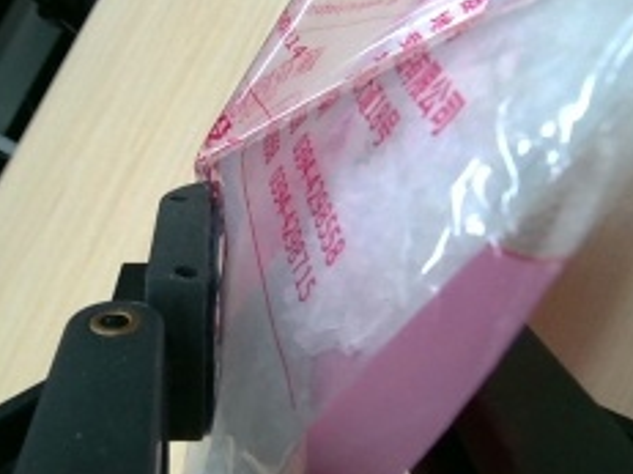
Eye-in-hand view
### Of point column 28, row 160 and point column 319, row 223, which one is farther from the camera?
point column 28, row 160

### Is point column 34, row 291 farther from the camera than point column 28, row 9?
no

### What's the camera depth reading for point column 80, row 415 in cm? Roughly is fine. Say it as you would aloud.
six centimetres

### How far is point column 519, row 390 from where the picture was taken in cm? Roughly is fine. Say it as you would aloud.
seven centimetres

